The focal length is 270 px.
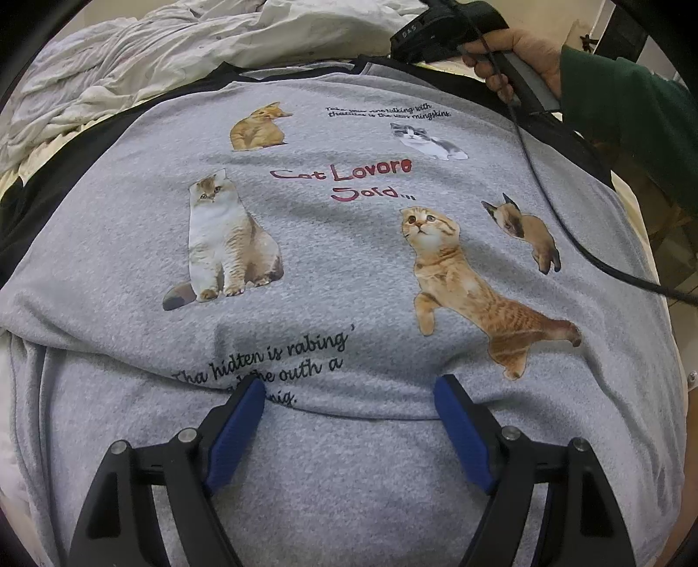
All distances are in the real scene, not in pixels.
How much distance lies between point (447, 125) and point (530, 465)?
0.879 feet

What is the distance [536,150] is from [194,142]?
0.343 m

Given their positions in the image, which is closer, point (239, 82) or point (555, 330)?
point (555, 330)

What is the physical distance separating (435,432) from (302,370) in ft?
0.203

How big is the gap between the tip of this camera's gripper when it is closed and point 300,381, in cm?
3.2

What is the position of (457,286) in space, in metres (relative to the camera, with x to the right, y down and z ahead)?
(0.054, -0.007, 0.126)

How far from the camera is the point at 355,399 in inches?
4.11

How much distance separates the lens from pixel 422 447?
0.318 ft

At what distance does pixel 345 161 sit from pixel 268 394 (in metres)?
0.147

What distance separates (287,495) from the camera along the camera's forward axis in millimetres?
82

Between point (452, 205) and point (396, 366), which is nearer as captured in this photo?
point (396, 366)

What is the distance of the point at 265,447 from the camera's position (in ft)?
0.301

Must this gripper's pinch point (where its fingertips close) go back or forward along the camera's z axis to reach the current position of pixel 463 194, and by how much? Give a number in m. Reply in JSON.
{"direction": "forward", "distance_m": 0.029}

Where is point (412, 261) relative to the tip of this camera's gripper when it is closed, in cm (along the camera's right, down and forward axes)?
(3.2, -5.4, 0.0)

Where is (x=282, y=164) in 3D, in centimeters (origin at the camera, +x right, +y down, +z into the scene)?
(-4.3, -8.8, 15.6)

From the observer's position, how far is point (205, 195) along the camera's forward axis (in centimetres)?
14.0

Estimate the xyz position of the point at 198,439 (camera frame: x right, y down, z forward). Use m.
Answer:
(-0.046, 0.042, 0.065)

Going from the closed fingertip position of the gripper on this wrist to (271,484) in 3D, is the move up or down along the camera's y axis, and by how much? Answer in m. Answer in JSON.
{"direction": "down", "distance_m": 0.036}

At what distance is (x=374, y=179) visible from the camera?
15.8 centimetres

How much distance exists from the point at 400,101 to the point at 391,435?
11.20 inches

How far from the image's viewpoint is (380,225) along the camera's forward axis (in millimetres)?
137

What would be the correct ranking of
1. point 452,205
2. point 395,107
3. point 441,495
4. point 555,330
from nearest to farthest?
point 441,495
point 555,330
point 452,205
point 395,107

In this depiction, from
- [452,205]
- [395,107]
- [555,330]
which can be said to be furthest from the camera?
[395,107]

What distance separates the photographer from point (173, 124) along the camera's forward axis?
7.10 inches

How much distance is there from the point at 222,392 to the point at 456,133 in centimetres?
26.6

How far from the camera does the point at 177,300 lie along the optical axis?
0.360 ft
